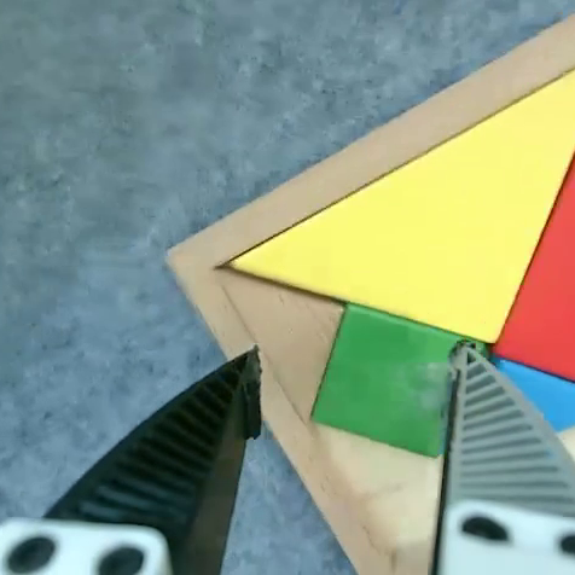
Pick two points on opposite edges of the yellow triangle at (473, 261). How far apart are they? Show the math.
Real size ≈ 4.4 cm
Edge pixels: (416, 159), (505, 319)
Size in the image = sqrt((505 - 416)^2 + (319 - 159)^2) = 183 px
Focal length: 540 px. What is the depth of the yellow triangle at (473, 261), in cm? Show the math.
Distance from the camera = focal length * real size / size in the image = 540 * 4.4 / 183 = 13.0 cm
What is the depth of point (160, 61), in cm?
13.2
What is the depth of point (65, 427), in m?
0.165
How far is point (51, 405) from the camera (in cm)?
16.3
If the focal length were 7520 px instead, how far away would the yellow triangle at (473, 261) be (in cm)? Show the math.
Distance from the camera = focal length * real size / size in the image = 7520 * 4.4 / 183 = 180.8 cm
